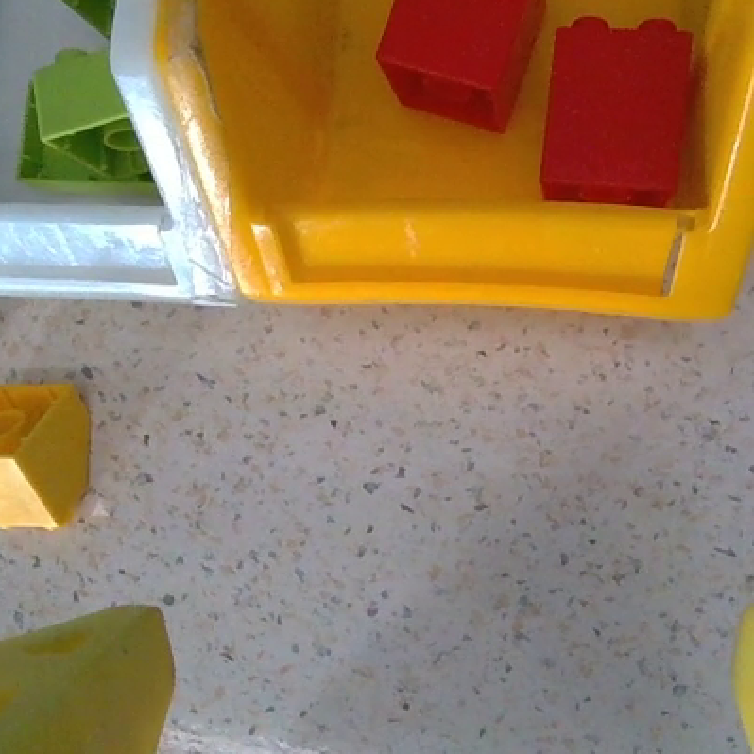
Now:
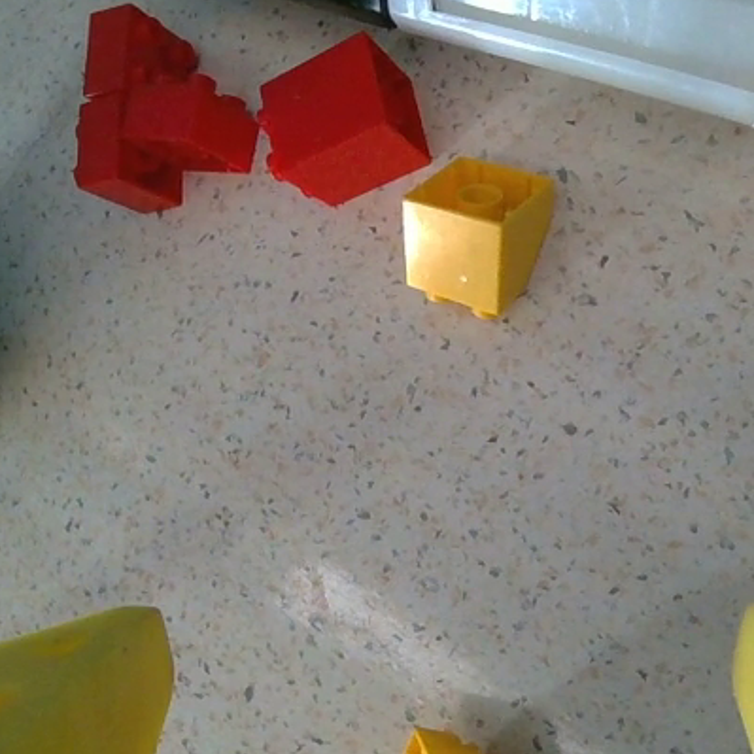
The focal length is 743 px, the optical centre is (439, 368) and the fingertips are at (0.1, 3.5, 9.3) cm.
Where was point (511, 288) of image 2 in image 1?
[66, 494]
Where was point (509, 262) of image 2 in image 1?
[47, 477]
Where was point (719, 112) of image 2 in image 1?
[166, 300]
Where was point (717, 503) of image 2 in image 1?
[305, 619]
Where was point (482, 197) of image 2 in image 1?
[4, 425]
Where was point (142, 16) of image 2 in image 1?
out of view
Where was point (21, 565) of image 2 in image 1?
out of view
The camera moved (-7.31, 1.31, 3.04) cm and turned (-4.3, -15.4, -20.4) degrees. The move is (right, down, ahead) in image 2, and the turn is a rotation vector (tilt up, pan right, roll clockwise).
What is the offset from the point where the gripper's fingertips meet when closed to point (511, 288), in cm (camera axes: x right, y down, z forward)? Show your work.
Match in image 1: (66, 494)
Lens distortion: small
With the camera's turn undone = (66, 494) rotated by (4.3, 15.4, 20.4) degrees = (280, 338)
Disparity in x = 280 - 511 = -231 px
Pixels from centre = 280 - 439 = -159 px
Depth = (focal length * move right - pixels from centre * move ahead) / disparity = (743 * (-7.31) - (-159) * 3.04) / (-231) = (-5431.33 - (-483.36)) / (-231) = -4947.97 / (-231) = 21.4 cm
Right of the camera = (x - centre x) * depth / focal length = (511 - 439) * 21.4 / 743 = 2.1 cm
Down from the camera = (y - centre y) * depth / focal length = (288 - 368) * 21.4 / 743 = -2.3 cm
Offset = (right, down, depth) - fingertips = (2.1, -2.3, 21.4) - (0.1, 3.5, 9.3) = (2.0, -5.8, 12.1) cm
Would the fingertips close on that exact spot? no
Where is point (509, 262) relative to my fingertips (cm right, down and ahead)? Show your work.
Match in image 1: (47, 477)
Lens distortion: small
With the camera's turn undone = (47, 477) rotated by (4.3, 15.4, 20.4) degrees = (270, 318)
Disparity in x = 270 - 509 = -239 px
Pixels from centre = 270 - 439 = -169 px
Depth = (focal length * move right - pixels from centre * move ahead) / disparity = (743 * (-7.31) - (-169) * 3.04) / (-239) = (-5431.33 - (-513.76)) / (-239) = -4917.57 / (-239) = 20.6 cm
Right of the camera = (x - centre x) * depth / focal length = (509 - 439) * 20.6 / 743 = 1.9 cm
Down from the camera = (y - centre y) * depth / focal length = (262 - 368) * 20.6 / 743 = -2.9 cm
Offset = (right, down, depth) - fingertips = (1.9, -2.9, 20.6) - (0.1, 3.5, 9.3) = (1.8, -6.4, 11.3) cm
Would the fingertips close on that exact spot? no
